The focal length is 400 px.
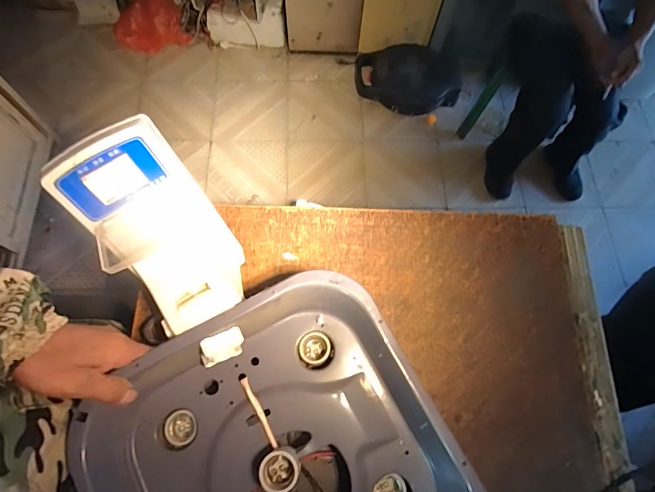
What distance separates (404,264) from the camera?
55.8 cm

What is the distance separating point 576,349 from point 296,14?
4.468 ft

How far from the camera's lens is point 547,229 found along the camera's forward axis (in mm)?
580

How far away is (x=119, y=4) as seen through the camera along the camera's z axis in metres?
1.563

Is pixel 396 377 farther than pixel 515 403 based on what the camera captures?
No

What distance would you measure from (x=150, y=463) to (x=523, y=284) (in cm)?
51.0

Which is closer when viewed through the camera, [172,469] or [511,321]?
[172,469]

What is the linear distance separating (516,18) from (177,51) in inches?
46.39

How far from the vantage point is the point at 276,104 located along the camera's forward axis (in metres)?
1.531

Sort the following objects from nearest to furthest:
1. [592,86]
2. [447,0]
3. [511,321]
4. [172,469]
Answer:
[172,469] → [511,321] → [592,86] → [447,0]

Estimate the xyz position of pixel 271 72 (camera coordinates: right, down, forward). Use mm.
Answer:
(-218, -679, 1559)

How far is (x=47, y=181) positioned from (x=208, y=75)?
1.278m

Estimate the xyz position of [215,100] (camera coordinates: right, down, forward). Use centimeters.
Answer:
(-41.9, -54.5, 149.1)

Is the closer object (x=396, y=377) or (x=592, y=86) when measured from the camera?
(x=396, y=377)

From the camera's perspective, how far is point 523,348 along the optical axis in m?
0.523

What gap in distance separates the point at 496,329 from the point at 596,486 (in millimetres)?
206

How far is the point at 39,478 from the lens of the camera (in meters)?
0.348

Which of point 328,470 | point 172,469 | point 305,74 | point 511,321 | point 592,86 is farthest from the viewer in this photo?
point 305,74

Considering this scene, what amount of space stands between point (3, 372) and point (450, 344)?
0.471m

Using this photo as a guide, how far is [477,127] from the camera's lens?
1.558m

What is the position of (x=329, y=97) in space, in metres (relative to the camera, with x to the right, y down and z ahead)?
(0.006, -0.580, 1.563)

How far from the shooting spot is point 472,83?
166.3 cm

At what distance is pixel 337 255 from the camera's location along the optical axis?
559 millimetres
